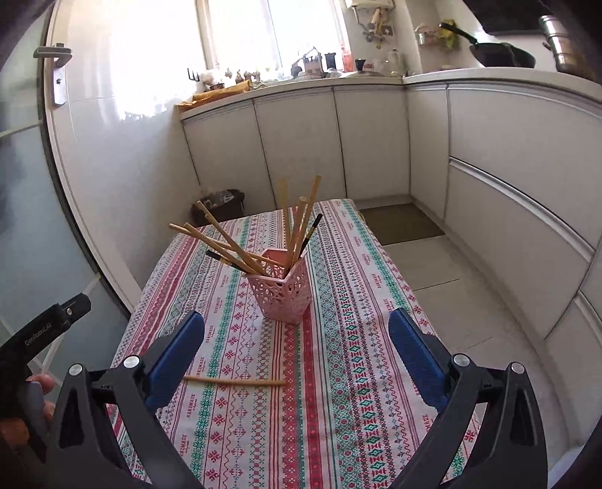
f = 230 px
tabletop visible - yes
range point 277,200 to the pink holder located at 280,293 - 998 millimetres
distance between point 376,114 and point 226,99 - 766 millimetres
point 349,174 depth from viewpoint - 1201 millimetres
